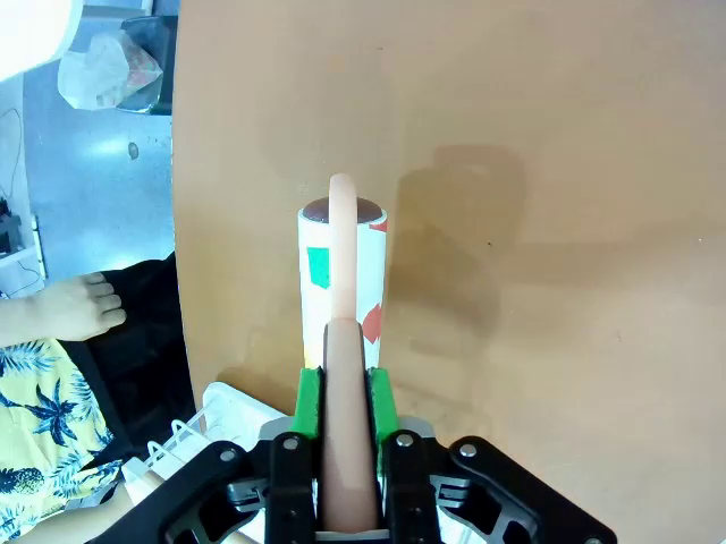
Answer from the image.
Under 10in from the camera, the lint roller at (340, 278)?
yes
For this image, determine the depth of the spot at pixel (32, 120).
It's about 1872mm away.
